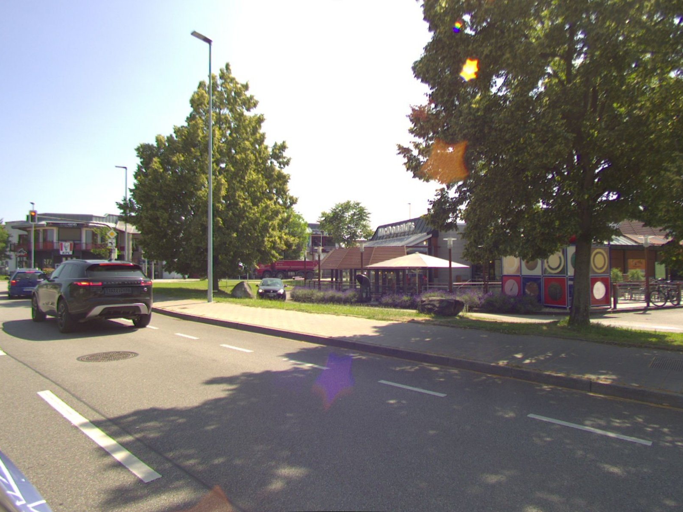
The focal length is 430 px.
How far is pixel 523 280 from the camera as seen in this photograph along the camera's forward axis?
18.8m

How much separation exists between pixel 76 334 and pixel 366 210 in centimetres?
3831

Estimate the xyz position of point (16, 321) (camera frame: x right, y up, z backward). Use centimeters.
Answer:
(-951, -185, -1242)

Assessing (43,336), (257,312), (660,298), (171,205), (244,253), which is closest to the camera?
(43,336)

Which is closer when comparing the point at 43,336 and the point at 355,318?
the point at 43,336

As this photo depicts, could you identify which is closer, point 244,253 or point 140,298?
point 140,298

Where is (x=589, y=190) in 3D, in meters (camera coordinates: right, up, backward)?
(4.82, 1.24, -8.31)

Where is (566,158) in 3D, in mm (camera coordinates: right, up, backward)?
(4592, 1939, -8706)

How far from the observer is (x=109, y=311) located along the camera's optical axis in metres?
9.10

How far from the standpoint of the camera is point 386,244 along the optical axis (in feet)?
106

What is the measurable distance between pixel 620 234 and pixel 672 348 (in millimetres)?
2536

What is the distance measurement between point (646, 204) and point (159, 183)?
1913cm

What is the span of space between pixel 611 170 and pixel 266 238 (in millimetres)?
14957

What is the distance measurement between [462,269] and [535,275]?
9.28m

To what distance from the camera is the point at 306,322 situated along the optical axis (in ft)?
36.2

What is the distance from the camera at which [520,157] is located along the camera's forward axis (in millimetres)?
7671

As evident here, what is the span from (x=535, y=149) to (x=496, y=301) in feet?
35.6

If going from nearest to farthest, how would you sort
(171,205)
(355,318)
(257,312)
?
(355,318), (257,312), (171,205)

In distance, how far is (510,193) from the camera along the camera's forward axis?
8.96 metres

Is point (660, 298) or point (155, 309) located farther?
point (660, 298)

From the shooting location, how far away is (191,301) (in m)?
18.0

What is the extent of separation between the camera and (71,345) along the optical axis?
8343 mm

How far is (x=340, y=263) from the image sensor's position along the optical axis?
28592 mm
